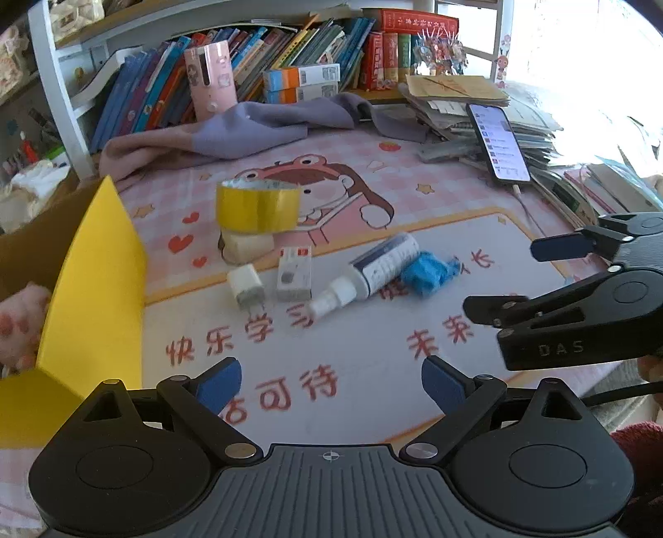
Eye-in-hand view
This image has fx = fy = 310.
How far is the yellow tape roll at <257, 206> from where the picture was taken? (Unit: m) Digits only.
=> 0.279
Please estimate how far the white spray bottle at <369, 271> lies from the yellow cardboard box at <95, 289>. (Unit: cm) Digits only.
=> 22.2
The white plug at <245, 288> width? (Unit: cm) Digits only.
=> 2.7
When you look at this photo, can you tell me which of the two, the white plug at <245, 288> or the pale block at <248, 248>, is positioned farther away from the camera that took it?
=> pale block
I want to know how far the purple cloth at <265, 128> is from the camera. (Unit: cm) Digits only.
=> 45.4
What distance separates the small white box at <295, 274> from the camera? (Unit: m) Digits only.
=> 0.275
